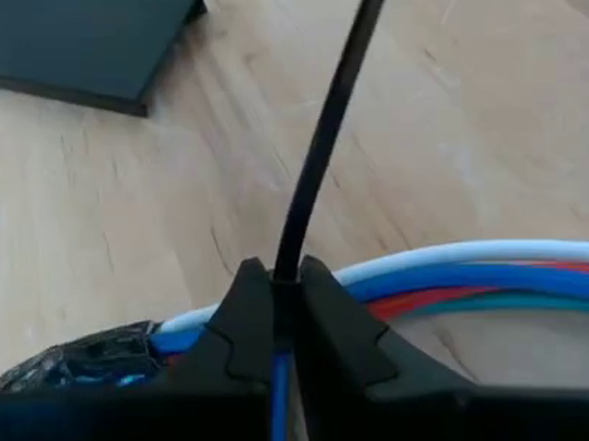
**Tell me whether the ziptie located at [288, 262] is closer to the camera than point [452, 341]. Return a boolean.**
True

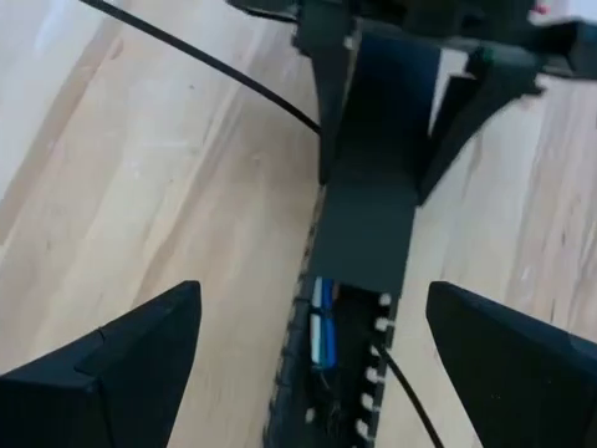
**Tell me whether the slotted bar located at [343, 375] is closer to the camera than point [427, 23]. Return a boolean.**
False

